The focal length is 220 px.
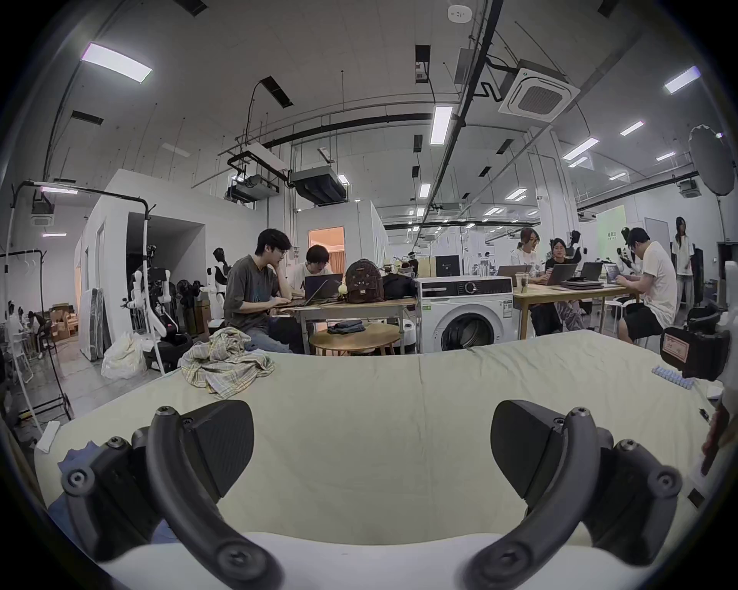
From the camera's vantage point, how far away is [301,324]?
1658 mm

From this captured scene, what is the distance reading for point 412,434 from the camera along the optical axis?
1.270 feet

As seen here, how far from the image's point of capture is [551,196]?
4343 millimetres

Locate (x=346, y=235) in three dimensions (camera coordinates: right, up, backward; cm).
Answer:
(-67.0, 174.2, -613.0)

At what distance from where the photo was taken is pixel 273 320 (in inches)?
59.67

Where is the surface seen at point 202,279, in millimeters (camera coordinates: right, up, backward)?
(-3544, 346, -3785)

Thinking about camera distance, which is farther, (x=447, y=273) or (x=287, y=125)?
(x=447, y=273)

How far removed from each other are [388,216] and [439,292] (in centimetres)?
727.6

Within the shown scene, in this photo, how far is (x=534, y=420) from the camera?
61 mm

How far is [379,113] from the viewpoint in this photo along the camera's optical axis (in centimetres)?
368.6

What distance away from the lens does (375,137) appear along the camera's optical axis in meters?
5.328

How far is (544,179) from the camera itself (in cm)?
440.5

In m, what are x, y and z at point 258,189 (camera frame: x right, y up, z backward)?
(-2.896, 2.756, -4.807)

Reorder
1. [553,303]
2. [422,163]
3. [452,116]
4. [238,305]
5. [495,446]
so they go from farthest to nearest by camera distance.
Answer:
[422,163], [452,116], [553,303], [238,305], [495,446]

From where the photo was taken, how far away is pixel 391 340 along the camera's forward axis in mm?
1505

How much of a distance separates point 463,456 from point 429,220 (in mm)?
8299

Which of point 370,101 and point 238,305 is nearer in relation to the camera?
point 238,305

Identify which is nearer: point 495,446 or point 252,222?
point 495,446

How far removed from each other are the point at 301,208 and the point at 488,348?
667.9cm

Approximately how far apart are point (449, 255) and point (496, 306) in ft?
22.033

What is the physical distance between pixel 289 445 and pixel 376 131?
6845 millimetres

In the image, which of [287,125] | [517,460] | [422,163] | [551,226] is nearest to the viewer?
[517,460]

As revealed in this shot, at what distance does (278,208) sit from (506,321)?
20.194 feet
